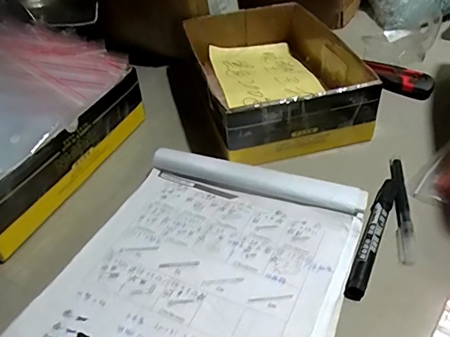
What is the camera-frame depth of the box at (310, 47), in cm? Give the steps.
Edges: (210, 113), (378, 77)
Real size parallel to the image plane ≈ 21.9 cm
Apparent size = sqrt((378 - 210)^2 + (113 - 77)^2) = 172 px
Focal length ≈ 440 px
Depth = focal length * real size / apparent size = 440 * 21.9 / 172 = 56.0 cm
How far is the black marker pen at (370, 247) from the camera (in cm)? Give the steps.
Edges: (390, 179), (351, 300)
Real size parallel to the image plane ≈ 11.5 cm
Apparent size = sqrt((390 - 351)^2 + (300 - 179)^2) = 127 px
Depth = focal length * real size / apparent size = 440 * 11.5 / 127 = 39.8 cm
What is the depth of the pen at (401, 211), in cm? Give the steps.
Edges: (398, 158), (407, 265)
Real size parallel to the image plane ≈ 10.3 cm
Apparent size = sqrt((407 - 398)^2 + (265 - 158)^2) = 107 px
Depth = focal length * real size / apparent size = 440 * 10.3 / 107 = 42.4 cm
